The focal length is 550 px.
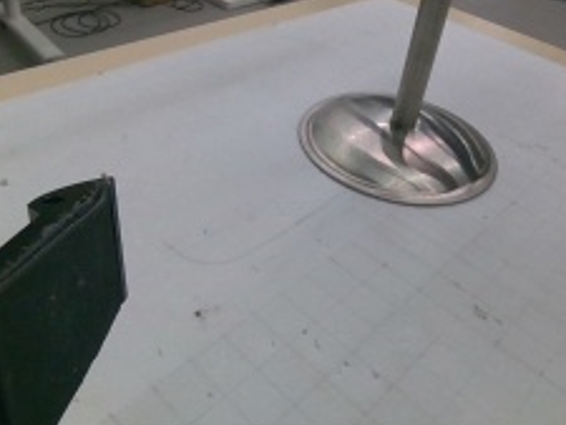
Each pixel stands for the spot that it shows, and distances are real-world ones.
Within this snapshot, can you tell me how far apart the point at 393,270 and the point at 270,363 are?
0.094 metres

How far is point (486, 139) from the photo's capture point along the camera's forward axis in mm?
428

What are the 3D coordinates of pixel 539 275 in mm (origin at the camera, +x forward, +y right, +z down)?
(317, 150, 37)

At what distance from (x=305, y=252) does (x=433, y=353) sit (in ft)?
0.289

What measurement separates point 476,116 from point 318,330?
0.274m

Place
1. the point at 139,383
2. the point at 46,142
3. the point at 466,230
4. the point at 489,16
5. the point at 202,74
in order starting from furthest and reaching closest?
the point at 489,16, the point at 202,74, the point at 46,142, the point at 466,230, the point at 139,383

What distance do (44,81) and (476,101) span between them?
365 millimetres

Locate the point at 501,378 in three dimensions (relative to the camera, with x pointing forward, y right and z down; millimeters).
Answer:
(261, 104, 79)

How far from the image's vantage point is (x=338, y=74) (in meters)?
0.492

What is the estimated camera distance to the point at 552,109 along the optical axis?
0.481 m

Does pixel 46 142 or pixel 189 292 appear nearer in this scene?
pixel 189 292

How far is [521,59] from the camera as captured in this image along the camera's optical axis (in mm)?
563

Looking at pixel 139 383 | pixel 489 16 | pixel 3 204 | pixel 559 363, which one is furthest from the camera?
pixel 489 16

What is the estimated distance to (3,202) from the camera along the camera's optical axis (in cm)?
32.1

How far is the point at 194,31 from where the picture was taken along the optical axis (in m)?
0.537

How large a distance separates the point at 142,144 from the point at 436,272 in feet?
0.696

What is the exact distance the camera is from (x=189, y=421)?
0.232 m

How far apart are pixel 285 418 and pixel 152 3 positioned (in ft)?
7.567

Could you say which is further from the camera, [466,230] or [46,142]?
[46,142]

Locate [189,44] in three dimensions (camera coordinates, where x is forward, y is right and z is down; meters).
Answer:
(0.511, -0.088, -0.160)

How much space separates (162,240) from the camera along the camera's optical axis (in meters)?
0.309

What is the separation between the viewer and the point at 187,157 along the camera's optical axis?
372mm

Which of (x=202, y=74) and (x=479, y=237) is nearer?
(x=479, y=237)
